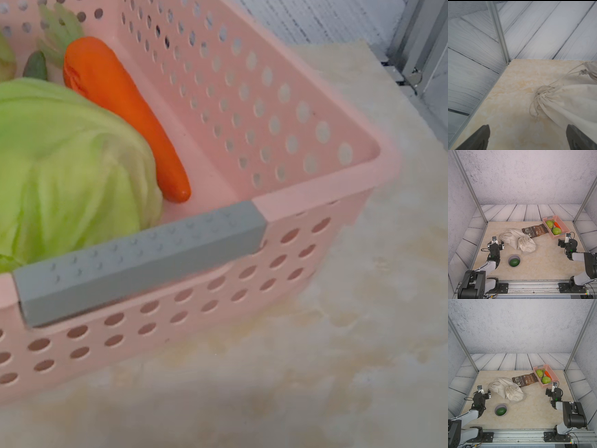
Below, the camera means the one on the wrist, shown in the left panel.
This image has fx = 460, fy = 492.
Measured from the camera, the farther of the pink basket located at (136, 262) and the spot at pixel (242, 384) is the spot at pixel (242, 384).
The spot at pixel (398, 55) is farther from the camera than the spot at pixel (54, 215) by 29.4 centimeters.
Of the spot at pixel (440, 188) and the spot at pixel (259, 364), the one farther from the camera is the spot at pixel (440, 188).
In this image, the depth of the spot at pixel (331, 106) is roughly 19.4 centimeters.
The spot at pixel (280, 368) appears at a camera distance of 21.0 centimeters.
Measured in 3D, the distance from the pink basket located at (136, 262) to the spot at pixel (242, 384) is 9.5 centimeters.
